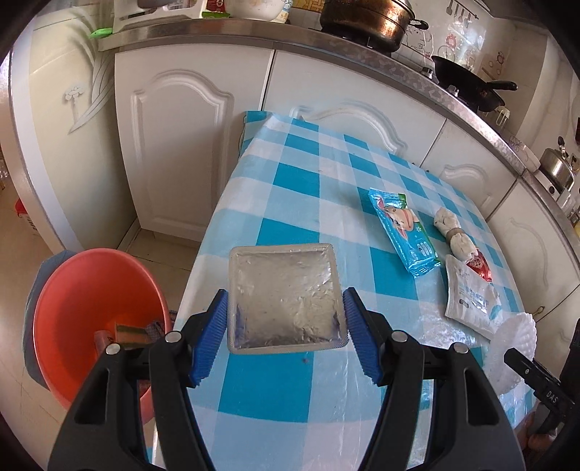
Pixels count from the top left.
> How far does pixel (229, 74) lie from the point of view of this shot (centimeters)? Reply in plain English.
35.3 centimetres from the camera.
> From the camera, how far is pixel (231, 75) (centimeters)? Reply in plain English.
35.5 centimetres from the camera.
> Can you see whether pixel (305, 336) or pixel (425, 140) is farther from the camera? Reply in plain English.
Probably pixel (425, 140).
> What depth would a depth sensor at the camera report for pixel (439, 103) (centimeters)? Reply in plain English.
It's 32.5 centimetres away.
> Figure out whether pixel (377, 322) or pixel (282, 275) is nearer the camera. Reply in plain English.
Should be pixel (377, 322).
